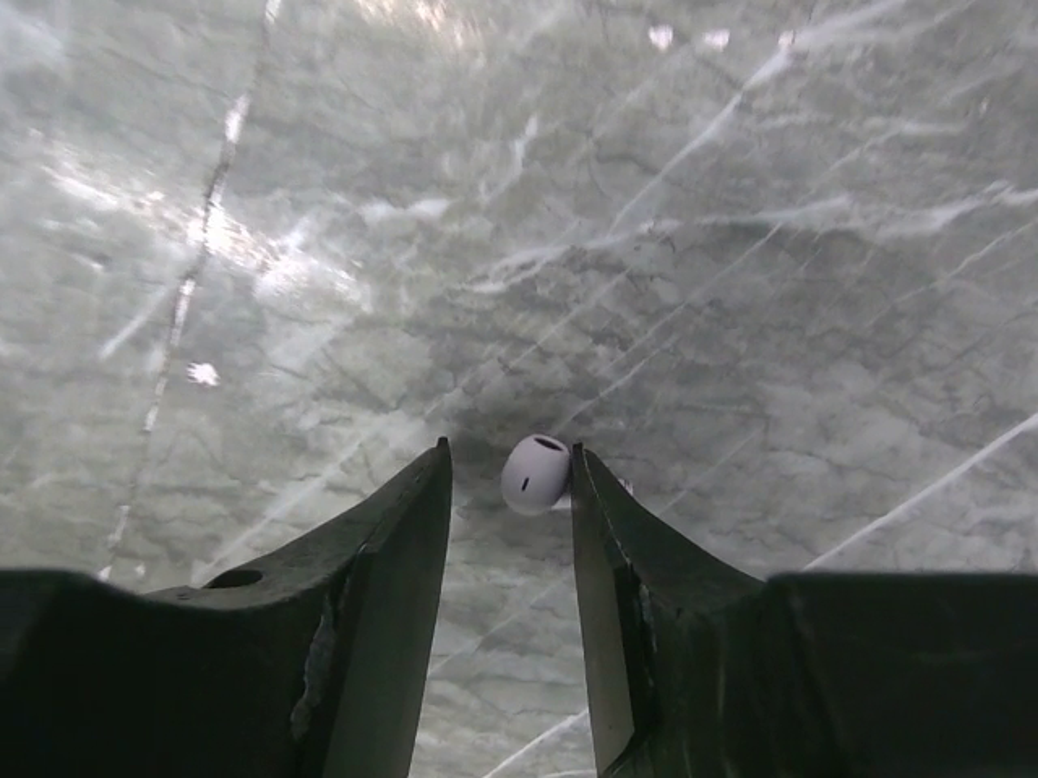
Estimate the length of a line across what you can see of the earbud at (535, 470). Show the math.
True size ≈ 1.9 cm
Edges: (531, 513), (540, 434)
Apparent size = sqrt((540 - 531)^2 + (513 - 434)^2) = 80 px
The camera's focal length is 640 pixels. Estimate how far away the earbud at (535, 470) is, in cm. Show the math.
Depth = focal length * true size / apparent size = 640 * 1.9 / 80 = 15.2 cm
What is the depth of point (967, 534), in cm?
16.4
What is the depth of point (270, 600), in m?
0.06
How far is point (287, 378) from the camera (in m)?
0.15
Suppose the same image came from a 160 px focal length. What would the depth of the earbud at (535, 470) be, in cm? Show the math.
Depth = focal length * true size / apparent size = 160 * 1.9 / 80 = 3.8 cm
